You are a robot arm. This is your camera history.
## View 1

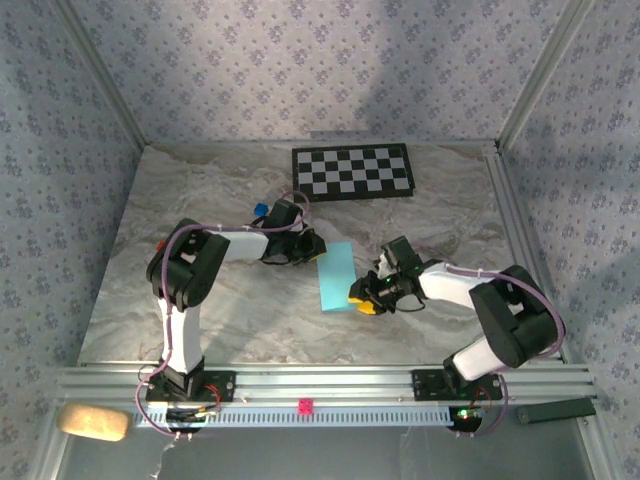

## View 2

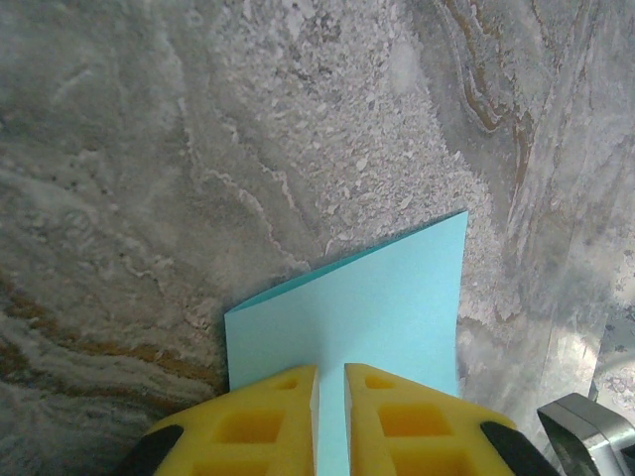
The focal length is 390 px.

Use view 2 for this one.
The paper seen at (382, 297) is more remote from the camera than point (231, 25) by 5 centimeters.
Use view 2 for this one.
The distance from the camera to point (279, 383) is 8 centimeters.
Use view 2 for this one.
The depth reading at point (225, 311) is 7 centimeters.
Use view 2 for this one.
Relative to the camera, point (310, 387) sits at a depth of 8 centimeters.
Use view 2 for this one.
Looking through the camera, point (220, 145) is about 7 centimeters away.
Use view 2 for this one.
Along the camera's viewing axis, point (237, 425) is 7 centimeters out.
